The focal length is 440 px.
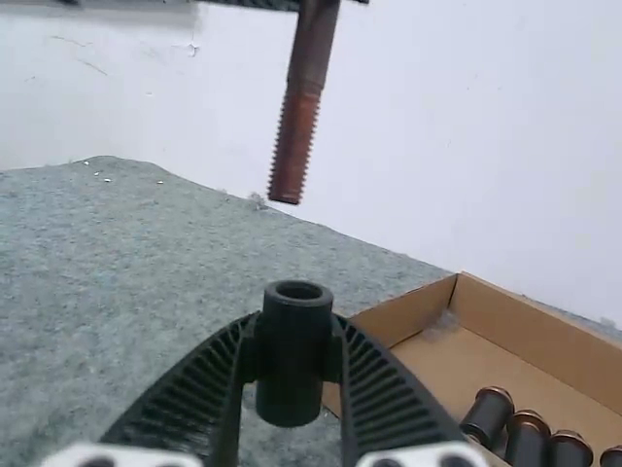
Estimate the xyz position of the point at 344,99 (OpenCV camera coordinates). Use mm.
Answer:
(26, -151, 493)

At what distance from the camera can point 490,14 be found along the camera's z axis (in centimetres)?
40.3

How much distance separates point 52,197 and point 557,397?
523 millimetres

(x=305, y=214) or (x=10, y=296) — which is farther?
(x=305, y=214)

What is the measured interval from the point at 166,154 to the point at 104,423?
1.658 feet

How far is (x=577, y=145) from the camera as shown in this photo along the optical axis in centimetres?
39.0

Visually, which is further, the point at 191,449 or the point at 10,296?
the point at 10,296

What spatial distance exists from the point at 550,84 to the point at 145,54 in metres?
0.53

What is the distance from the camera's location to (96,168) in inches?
24.72

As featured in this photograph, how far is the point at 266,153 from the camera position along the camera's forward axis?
0.57 m

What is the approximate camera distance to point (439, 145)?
45.0cm

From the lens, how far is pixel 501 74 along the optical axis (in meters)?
0.41

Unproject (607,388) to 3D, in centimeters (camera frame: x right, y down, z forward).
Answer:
(18.1, 9.8, 27.7)

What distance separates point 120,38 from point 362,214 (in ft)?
1.51

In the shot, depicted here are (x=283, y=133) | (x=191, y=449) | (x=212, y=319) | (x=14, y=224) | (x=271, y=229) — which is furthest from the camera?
(x=271, y=229)

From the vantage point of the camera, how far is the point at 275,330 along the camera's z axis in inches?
4.49

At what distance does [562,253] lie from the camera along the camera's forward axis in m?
0.41
